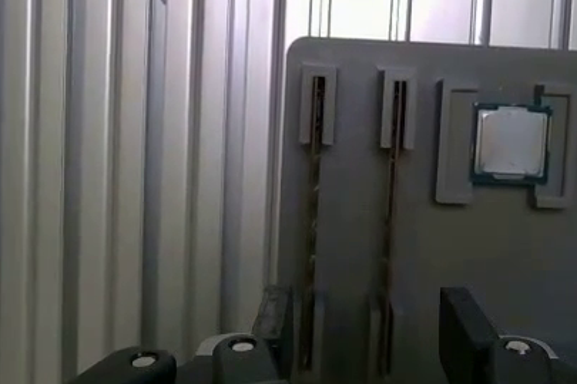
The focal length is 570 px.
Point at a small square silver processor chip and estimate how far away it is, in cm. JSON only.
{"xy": [512, 132], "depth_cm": 25.8}
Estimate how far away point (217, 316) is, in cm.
28.0
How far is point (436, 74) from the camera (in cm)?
26.6
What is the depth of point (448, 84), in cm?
26.1
